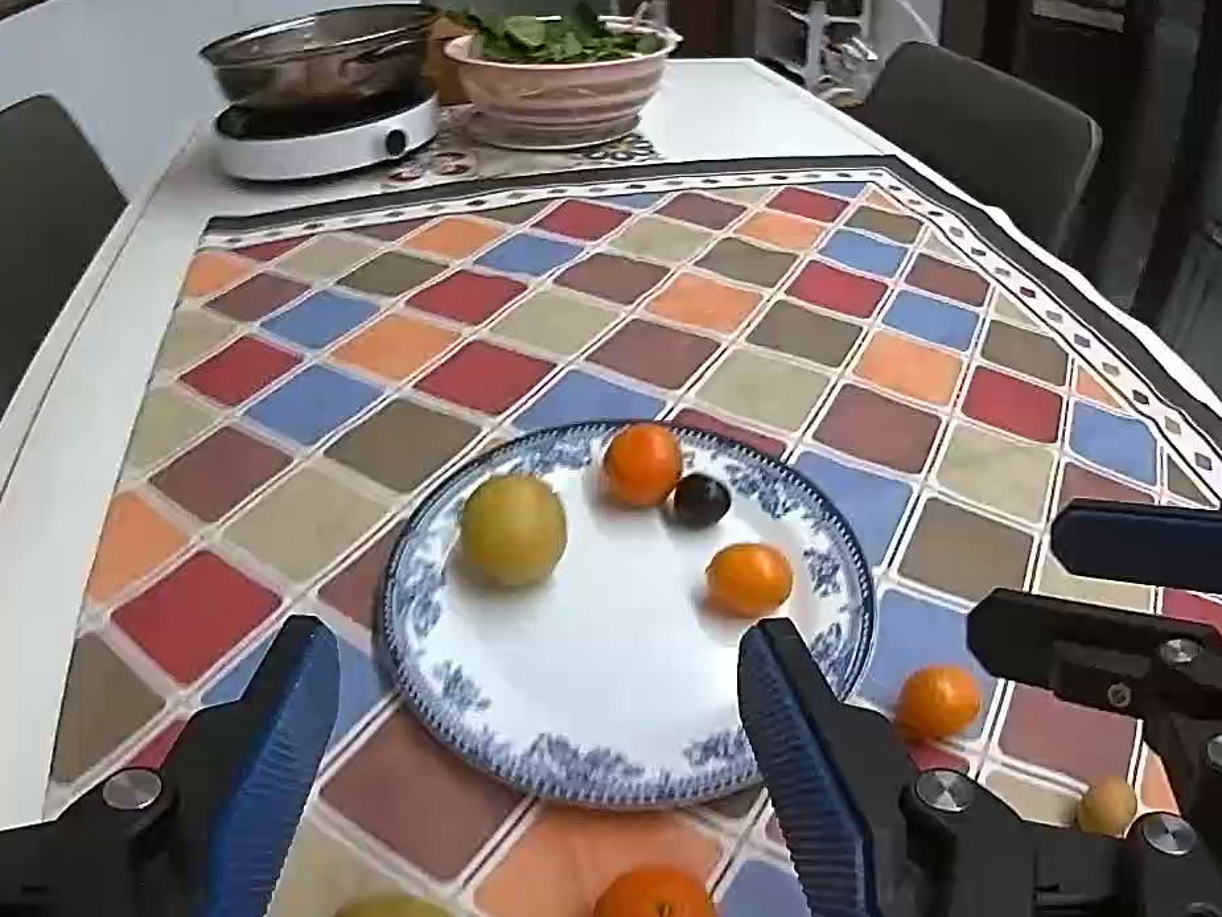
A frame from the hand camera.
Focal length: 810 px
The real-world width of the yellow fruit at <514, 527> is close to 45 mm.
Seen from the camera, the blue-and-white plate at <587, 687> lies at a depth of 315 mm.
